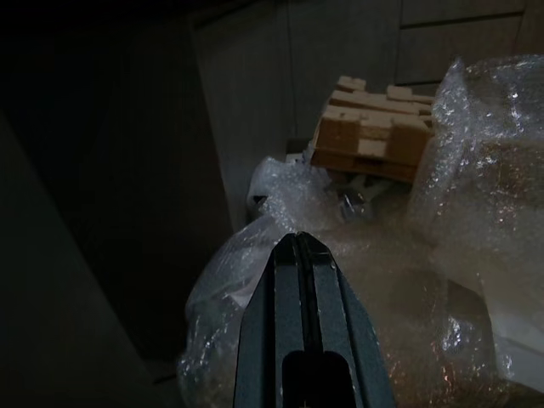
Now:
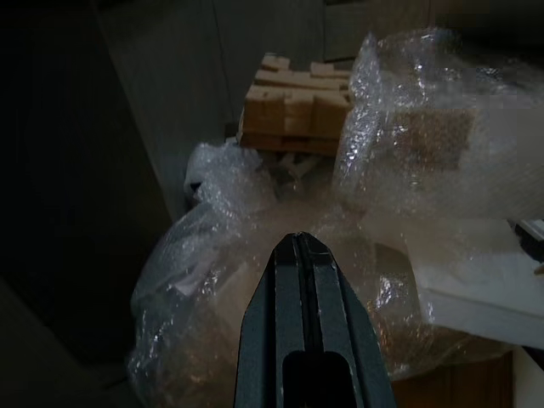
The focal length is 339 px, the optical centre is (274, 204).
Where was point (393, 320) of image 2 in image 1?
[460, 368]
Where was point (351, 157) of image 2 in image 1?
[430, 186]
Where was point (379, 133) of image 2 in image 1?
[463, 162]
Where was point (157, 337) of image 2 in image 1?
[209, 343]
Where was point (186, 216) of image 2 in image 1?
[247, 227]
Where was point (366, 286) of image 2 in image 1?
[434, 325]
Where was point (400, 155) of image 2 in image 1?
[485, 188]
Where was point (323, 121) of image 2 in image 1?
[401, 146]
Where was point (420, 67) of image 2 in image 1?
[515, 96]
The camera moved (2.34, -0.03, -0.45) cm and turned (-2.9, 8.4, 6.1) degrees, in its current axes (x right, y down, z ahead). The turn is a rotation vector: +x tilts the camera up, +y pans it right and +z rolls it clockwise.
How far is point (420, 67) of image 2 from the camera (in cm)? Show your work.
In image 1: (515, 96)
Lens distortion: small
With the camera's turn undone = (515, 96) rotated by (2.9, -8.4, -6.1) degrees = (438, 66)
Parallax in x = 438 - 420 = 18 px
Pixels from centre = 438 - 274 = 164 px
Depth = (focal length * move right - pixels from centre * move ahead) / parallax = (339 * 2.34 - 164 * (-0.45)) / 18 = (793.26 - (-73.8)) / 18 = 867.06 / 18 = 48.2 cm
